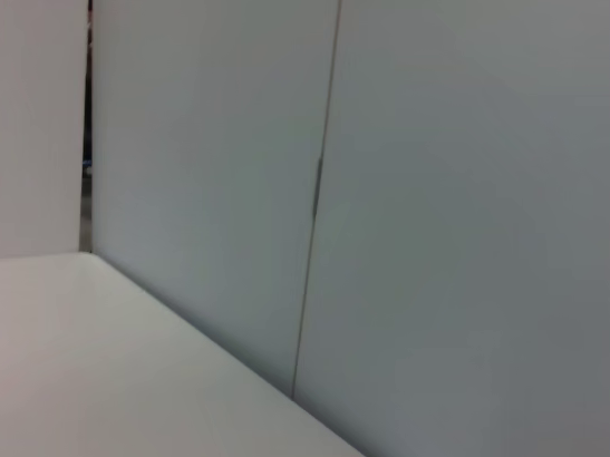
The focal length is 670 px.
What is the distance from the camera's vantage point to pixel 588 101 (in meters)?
0.352

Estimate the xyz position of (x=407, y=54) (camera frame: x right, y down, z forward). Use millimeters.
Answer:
(67, -114, 443)

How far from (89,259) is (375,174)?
1.555 feet

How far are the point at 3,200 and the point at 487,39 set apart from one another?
584mm

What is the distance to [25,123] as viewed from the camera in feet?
2.488

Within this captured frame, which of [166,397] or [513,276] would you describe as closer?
[513,276]

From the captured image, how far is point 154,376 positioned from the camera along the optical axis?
573mm

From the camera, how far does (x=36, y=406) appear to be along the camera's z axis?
1.666ft

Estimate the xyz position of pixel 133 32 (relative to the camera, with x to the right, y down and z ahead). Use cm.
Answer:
(-17.7, -20.2, 71.4)

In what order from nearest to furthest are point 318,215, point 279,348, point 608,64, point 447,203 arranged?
point 608,64 < point 447,203 < point 318,215 < point 279,348

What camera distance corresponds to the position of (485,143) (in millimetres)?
403

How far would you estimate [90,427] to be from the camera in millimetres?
491

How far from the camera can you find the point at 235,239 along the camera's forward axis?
61.8cm

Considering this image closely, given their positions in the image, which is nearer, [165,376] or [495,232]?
[495,232]

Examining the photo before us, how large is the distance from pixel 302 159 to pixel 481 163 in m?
0.169

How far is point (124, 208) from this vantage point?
780mm

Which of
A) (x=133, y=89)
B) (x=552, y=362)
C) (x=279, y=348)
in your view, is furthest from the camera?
(x=133, y=89)

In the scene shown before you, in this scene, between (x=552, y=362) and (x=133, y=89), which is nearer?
(x=552, y=362)

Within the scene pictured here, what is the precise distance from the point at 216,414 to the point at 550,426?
0.254m

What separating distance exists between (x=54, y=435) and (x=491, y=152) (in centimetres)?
35.0

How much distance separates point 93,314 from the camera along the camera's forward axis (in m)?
0.674

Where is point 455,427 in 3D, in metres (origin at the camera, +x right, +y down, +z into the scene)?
(0.099, 0.132, 0.442)

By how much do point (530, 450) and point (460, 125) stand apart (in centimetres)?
20.1
